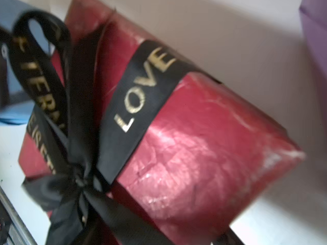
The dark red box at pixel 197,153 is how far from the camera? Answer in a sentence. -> The dark red box at pixel 197,153 has a depth from the camera of 6.8 cm.
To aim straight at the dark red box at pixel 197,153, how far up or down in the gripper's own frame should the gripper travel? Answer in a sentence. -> According to the wrist camera, the dark red box at pixel 197,153 sits relative to the claw's center line at 5.0 cm up.
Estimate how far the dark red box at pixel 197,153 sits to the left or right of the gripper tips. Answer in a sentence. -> Measured sideways from the fingers, the position of the dark red box at pixel 197,153 is 1.7 cm right.
